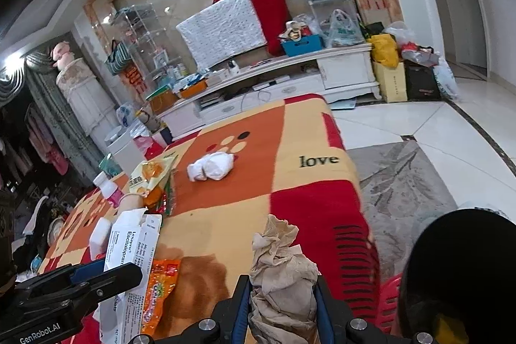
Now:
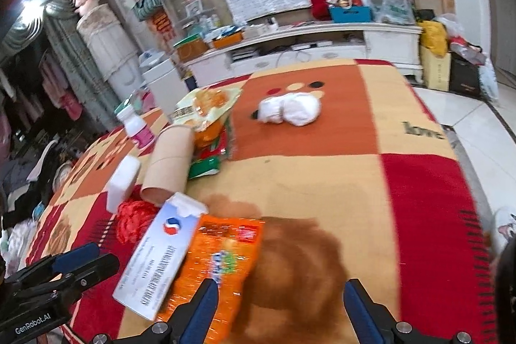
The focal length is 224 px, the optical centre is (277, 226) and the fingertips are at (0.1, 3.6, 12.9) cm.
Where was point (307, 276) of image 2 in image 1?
[203, 295]
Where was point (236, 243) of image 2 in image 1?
[165, 277]
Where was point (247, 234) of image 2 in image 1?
[171, 270]
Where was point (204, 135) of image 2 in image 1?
[147, 201]
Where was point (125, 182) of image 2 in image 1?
[100, 239]
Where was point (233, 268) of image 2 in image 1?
[162, 293]
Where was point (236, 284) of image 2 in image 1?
[161, 304]
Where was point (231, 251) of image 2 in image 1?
[162, 282]
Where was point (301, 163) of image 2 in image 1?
[213, 212]
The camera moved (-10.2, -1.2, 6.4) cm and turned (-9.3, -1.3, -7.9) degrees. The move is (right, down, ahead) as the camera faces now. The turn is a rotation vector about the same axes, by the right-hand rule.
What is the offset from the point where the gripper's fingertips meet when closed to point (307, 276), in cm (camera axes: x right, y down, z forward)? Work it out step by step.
In image 1: (203, 295)
Lens distortion: too large to triangulate
Depth: about 16.5 cm
Right of the camera = (x - centre x) * depth / focal length = (307 - 277) * 16.5 / 224 = 2.2 cm
Down from the camera = (y - centre y) * depth / focal length = (276 - 226) * 16.5 / 224 = 3.7 cm
From the fingertips = (right, down, depth) - fingertips = (2.2, 3.7, 16.5) - (0.1, 3.6, 12.9) = (2.1, 0.1, 3.6) cm
Is that point where the fingertips would close? no
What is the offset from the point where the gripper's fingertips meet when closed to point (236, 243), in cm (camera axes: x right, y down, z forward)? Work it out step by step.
In image 1: (165, 277)
Lens distortion: too large to triangulate
Depth: about 18.6 cm
Right of the camera = (x - centre x) * depth / focal length = (236 - 277) * 18.6 / 224 = -3.4 cm
Down from the camera = (y - centre y) * depth / focal length = (243 - 226) * 18.6 / 224 = 1.4 cm
From the fingertips = (right, down, depth) - fingertips = (-3.4, 1.4, 18.6) - (0.1, 3.6, 12.9) = (-3.5, -2.2, 5.7) cm
Is that point where the fingertips would close? no
